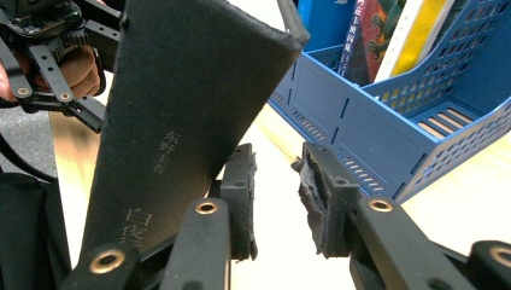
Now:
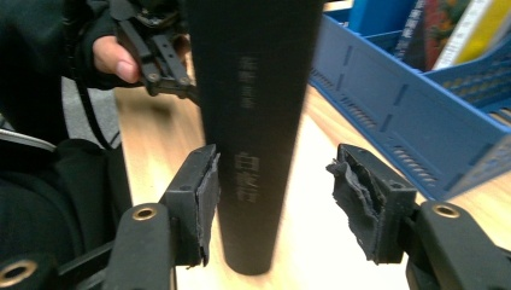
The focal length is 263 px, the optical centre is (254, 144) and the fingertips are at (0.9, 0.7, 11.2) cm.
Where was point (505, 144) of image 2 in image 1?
[438, 153]
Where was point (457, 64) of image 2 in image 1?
[393, 76]
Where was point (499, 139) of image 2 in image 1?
[432, 149]
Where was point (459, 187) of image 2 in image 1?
[404, 195]
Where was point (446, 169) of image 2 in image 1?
[390, 179]
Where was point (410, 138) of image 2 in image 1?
[357, 150]
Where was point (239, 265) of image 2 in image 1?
out of view
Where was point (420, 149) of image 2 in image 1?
[366, 160]
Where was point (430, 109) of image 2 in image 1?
[371, 121]
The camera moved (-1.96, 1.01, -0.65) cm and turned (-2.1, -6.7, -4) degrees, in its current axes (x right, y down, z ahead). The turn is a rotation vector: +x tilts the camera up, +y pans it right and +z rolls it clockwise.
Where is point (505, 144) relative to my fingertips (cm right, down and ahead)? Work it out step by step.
In image 1: (438, 153)
Lens distortion: small
With the camera's turn undone = (438, 153) rotated by (2.1, 6.7, 4) degrees = (487, 159)
Shift in x = 487 − 505 = -18 px
Pixels from centre = 487 − 254 = 233 px
Depth = (focal length × move right − pixels from centre × move ahead) ÷ shift = (263 × (-1.96) − 233 × (-0.65)) ÷ (-18) = (-515.48 − (-151.45)) ÷ (-18) = -364.03 ÷ (-18) = 20.2 cm
Right of the camera = (x − centre x) × depth ÷ focal length = (505 − 254) × 20.2 ÷ 263 = 19.3 cm
Down from the camera = (y − centre y) × depth ÷ focal length = (144 − 144) × 20.2 ÷ 263 = 0.0 cm
Offset = (right, down, depth) − fingertips = (19.3, 0.0, 20.2) − (0.9, 0.7, 11.2) = (18.4, -0.7, 9.0) cm
Is that point where the fingertips would close? no
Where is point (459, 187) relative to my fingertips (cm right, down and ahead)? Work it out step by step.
In image 1: (404, 195)
Lens distortion: small, but the shift is too small to rely on once the turn is undone
Depth by eye ≈ 23.5 cm
Right of the camera ≈ 18.5 cm
Down from the camera ≈ 3.9 cm
Offset = (right, down, depth) − fingertips = (18.5, 3.9, 23.5) − (0.9, 0.7, 11.2) = (17.6, 3.2, 12.3) cm
Is that point where the fingertips would close? no
